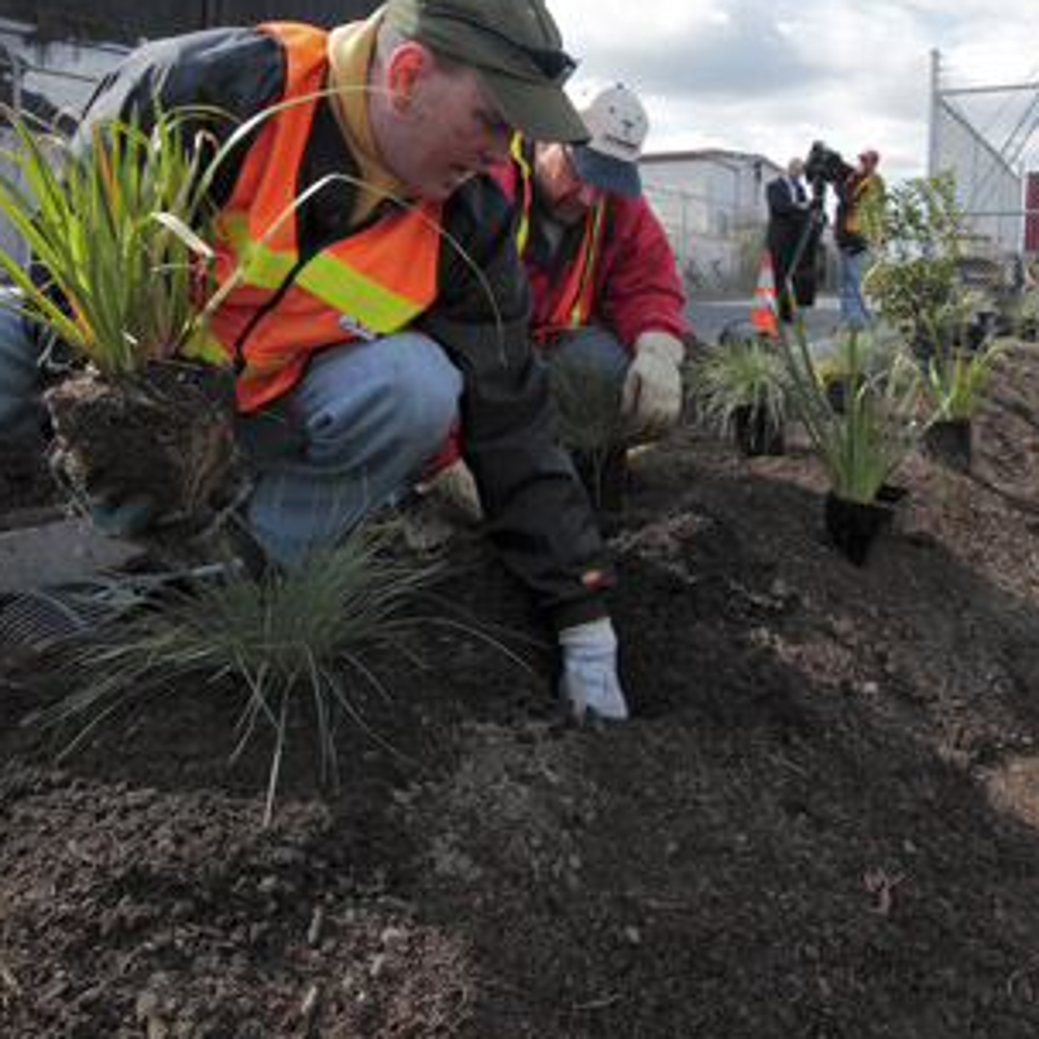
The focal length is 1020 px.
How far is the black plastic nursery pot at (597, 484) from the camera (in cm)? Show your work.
Endpoints: (607, 443), (607, 517)
Actual span ≈ 20.6 cm
Span in the image = 517 - 443 = 74 px
Distance = focal length * actual span / span in the image = 1020 * 20.6 / 74 = 283.9 cm
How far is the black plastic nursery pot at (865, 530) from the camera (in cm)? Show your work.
Endpoints: (823, 505), (906, 505)
Actual span ≈ 22.9 cm
Span in the image = 906 - 823 = 83 px
Distance = focal length * actual span / span in the image = 1020 * 22.9 / 83 = 281.4 cm
